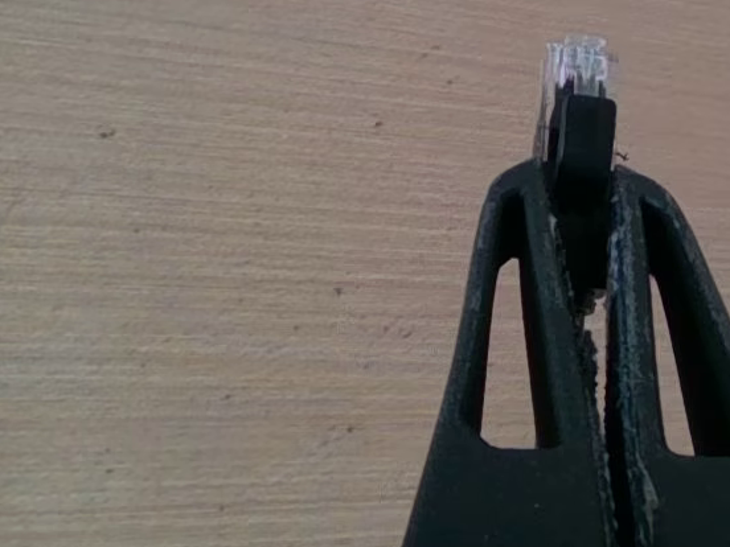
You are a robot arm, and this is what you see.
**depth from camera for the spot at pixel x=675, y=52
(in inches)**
11.2

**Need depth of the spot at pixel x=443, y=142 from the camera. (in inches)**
10.4

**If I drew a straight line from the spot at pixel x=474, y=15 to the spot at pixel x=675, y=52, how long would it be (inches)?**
2.9

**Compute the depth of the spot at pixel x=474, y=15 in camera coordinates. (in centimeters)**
27.3

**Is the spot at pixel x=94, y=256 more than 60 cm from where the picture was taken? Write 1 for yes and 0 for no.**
0

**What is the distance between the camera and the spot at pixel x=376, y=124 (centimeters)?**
26.2

